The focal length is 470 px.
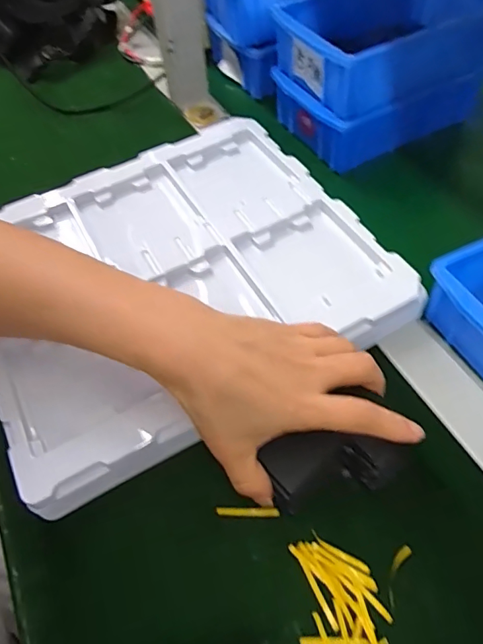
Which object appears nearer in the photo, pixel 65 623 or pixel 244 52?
pixel 65 623

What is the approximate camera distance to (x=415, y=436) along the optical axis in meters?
0.293

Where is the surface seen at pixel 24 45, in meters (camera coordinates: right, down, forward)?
(-0.325, -0.414, 0.685)

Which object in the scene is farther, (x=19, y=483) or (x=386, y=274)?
(x=386, y=274)

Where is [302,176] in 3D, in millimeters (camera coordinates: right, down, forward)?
(58, -140, 451)

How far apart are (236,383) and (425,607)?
17.2 centimetres

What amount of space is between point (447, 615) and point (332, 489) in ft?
0.299

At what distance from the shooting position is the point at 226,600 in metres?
0.286

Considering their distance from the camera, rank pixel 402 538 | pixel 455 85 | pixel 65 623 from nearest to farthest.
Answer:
pixel 65 623 → pixel 402 538 → pixel 455 85

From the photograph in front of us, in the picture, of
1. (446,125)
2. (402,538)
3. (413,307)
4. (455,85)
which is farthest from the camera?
(446,125)

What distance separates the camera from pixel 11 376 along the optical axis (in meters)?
0.346

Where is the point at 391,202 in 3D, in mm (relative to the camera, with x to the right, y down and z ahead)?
(185, -148, 581)

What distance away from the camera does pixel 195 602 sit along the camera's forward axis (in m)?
0.286

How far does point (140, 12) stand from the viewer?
2.268 feet

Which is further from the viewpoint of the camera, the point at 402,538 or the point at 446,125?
the point at 446,125

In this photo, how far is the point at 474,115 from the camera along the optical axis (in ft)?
1.757

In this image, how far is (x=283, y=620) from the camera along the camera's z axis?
0.914 ft

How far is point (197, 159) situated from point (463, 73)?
0.916ft

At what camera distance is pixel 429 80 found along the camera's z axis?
0.453 m

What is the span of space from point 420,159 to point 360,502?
0.419 metres

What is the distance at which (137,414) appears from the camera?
318mm

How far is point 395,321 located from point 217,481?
0.184m

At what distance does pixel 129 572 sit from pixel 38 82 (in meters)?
0.636
